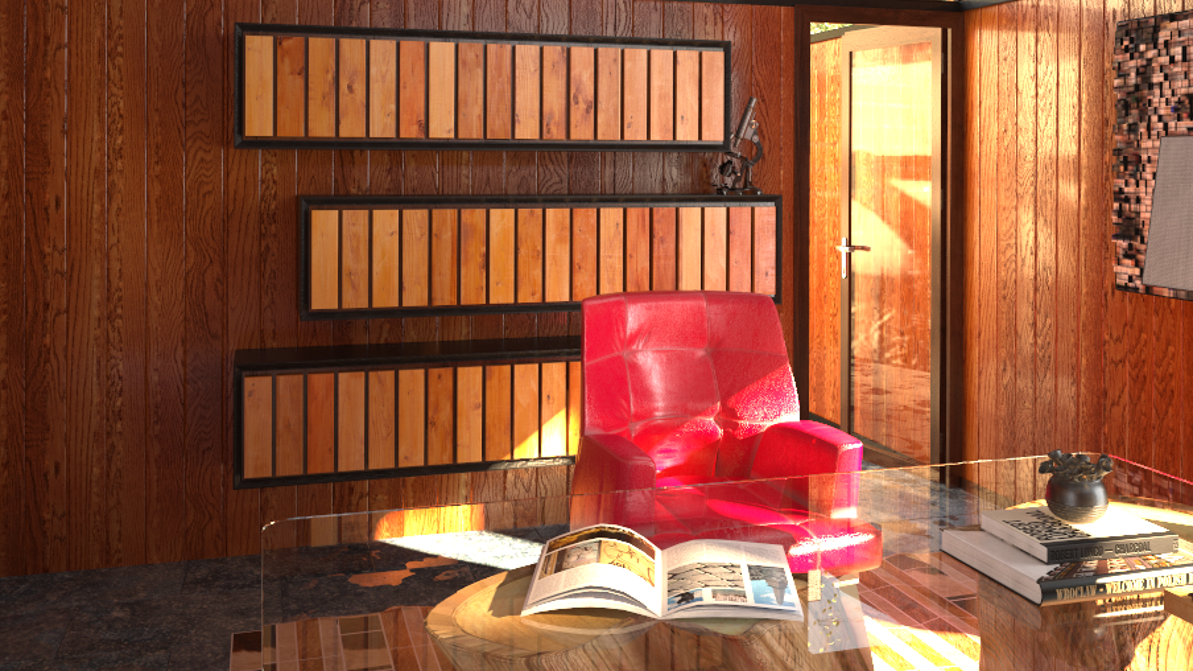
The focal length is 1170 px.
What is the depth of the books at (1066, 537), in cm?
199.4
